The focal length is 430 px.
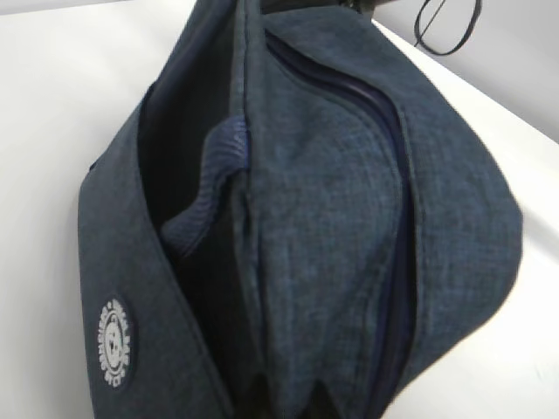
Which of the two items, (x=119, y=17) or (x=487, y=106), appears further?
(x=487, y=106)

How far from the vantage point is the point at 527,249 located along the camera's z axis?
44.3cm

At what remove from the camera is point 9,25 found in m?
0.36

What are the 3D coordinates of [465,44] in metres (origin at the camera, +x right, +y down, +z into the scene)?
(0.274, -0.223, 0.639)

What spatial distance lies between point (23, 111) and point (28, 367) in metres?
0.18

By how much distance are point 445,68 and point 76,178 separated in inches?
22.68

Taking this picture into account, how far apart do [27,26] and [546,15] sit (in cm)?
60.1

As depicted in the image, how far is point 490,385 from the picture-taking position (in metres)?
0.32

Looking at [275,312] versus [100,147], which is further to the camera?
[100,147]

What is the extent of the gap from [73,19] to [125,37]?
4.6 centimetres

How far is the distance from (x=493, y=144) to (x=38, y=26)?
52.7 centimetres

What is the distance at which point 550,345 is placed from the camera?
0.37m

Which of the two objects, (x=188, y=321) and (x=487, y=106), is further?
(x=487, y=106)

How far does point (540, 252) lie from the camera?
0.45 metres

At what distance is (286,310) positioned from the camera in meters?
0.09

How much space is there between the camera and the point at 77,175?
29.3 cm

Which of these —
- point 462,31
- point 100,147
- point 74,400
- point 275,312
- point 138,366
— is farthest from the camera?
point 462,31

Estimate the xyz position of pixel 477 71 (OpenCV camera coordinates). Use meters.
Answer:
(0.297, -0.187, 0.649)

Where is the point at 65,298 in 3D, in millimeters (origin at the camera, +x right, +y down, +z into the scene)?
(-120, 57, 244)

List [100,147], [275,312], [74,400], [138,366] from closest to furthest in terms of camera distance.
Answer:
[275,312] → [138,366] → [74,400] → [100,147]

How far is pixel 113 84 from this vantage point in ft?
1.18

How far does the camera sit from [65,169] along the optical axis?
29.4 cm
